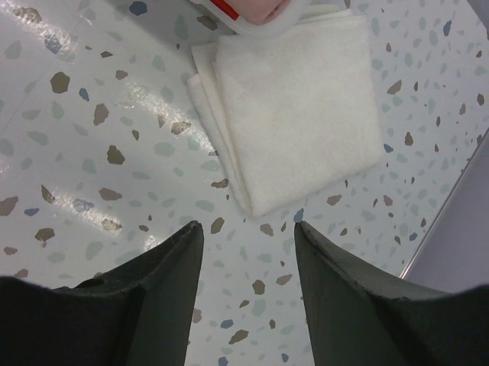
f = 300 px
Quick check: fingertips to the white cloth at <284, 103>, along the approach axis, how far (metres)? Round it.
0.18 m.
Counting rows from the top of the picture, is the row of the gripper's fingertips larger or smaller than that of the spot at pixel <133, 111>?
Larger.
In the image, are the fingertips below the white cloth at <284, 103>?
Yes.
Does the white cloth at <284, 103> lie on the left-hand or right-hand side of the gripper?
Right.
